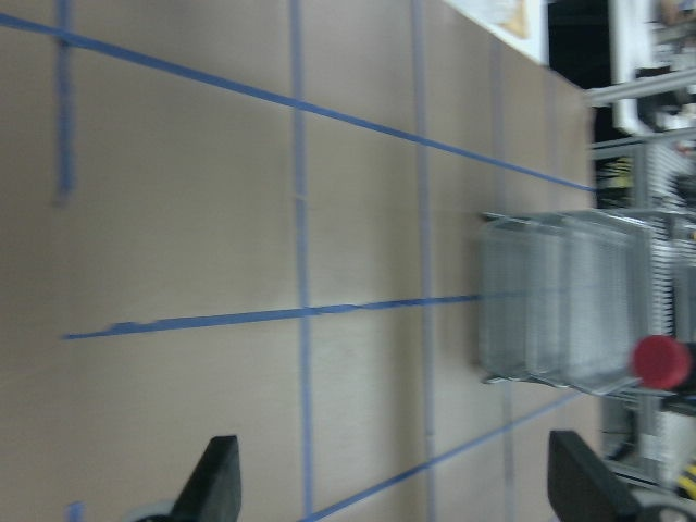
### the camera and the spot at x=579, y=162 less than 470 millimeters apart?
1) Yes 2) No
2)

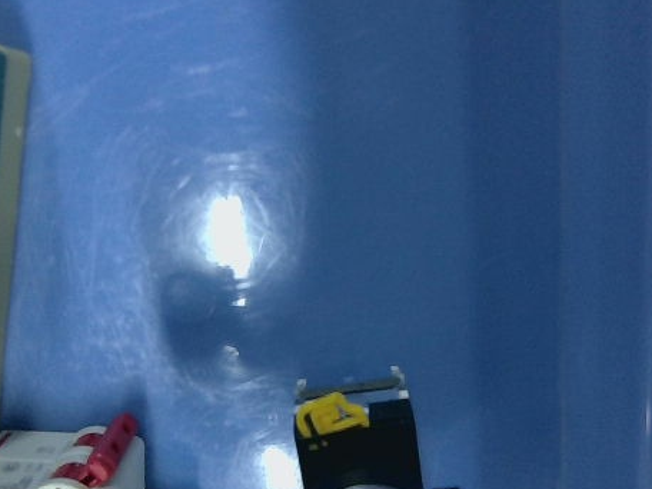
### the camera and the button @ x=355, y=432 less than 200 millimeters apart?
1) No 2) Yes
2)

